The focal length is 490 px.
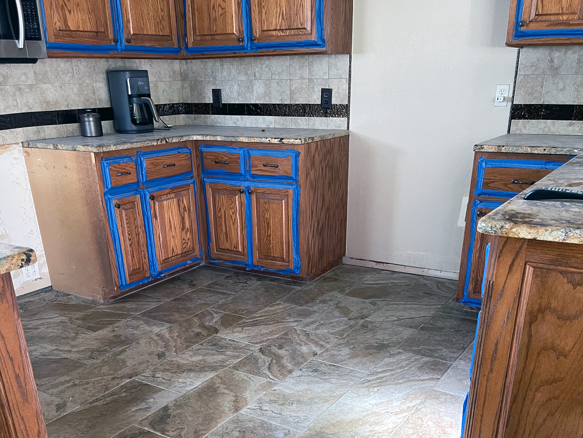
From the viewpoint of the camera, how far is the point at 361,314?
8.81 feet

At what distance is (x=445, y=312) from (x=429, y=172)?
0.92m

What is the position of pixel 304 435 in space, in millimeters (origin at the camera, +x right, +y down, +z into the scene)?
(47, 769, 1731)

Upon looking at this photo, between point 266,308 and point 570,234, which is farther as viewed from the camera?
point 266,308

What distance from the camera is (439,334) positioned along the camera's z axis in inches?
96.3

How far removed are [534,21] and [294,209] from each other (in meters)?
1.59

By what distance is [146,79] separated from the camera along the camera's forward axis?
3197mm

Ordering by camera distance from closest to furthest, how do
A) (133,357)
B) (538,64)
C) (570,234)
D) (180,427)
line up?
(570,234)
(180,427)
(133,357)
(538,64)

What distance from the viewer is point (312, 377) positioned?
82.4 inches

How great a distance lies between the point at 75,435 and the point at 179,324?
0.90 m

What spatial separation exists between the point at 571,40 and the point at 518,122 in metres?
0.55

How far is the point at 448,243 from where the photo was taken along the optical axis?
3154 millimetres

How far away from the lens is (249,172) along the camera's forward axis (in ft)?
10.0

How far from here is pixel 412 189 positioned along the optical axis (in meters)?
3.20

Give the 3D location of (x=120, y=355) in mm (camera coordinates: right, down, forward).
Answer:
(-797, 640, 2283)

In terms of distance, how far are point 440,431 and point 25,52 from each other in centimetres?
259

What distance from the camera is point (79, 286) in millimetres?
2939

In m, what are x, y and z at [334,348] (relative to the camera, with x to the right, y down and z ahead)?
(0.20, 0.62, 2.33)

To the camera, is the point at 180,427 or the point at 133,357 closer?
the point at 180,427

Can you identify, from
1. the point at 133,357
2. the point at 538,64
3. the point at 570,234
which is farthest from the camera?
the point at 538,64

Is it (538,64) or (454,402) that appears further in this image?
(538,64)

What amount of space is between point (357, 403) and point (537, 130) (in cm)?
190

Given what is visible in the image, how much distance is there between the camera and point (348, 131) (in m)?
3.30
